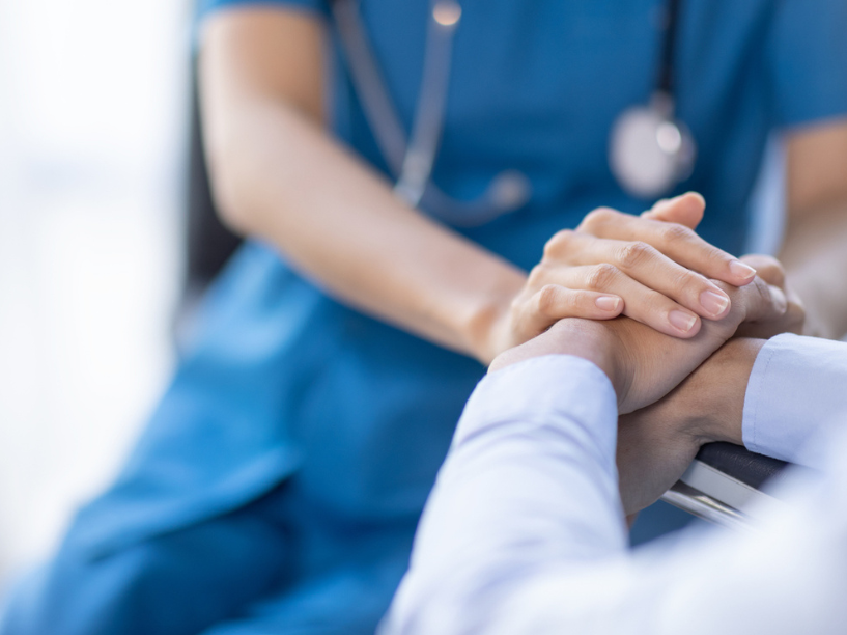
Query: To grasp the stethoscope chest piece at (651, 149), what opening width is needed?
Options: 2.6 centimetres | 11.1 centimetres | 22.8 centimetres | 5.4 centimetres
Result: 5.4 centimetres
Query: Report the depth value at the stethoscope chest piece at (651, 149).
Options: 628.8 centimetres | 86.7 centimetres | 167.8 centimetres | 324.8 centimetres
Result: 86.7 centimetres
